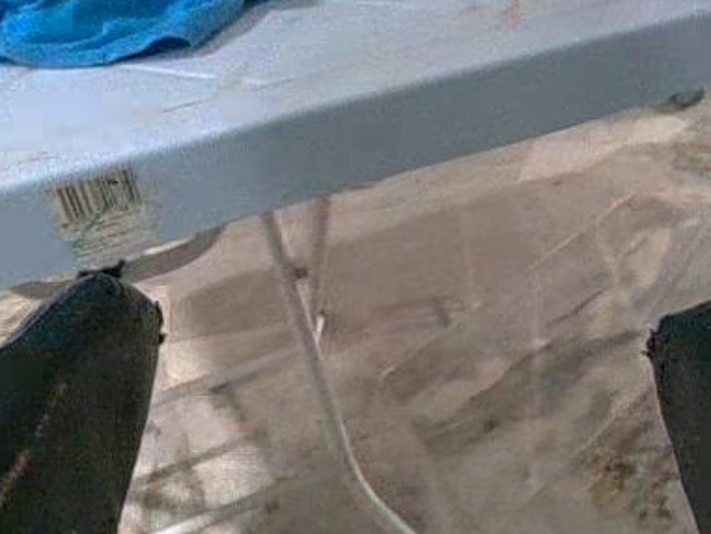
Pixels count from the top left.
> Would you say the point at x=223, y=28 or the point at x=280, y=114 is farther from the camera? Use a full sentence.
Comparing the point at x=223, y=28 with the point at x=280, y=114, the object at greater depth is the point at x=223, y=28.
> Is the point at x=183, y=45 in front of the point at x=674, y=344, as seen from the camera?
No.
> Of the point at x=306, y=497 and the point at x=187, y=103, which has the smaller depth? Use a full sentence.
Of the point at x=306, y=497 and the point at x=187, y=103, the camera is closer to the point at x=187, y=103.
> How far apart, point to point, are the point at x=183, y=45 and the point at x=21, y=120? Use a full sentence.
distance from the point at x=183, y=45 to the point at x=21, y=120 is roughly 8.9 centimeters
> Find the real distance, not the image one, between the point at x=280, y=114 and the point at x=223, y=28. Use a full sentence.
The point at x=223, y=28 lies at a distance from the point at x=280, y=114 of about 11.3 centimeters.
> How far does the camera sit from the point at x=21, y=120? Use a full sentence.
In camera coordinates, the point at x=21, y=120 has a depth of 33.3 centimeters.
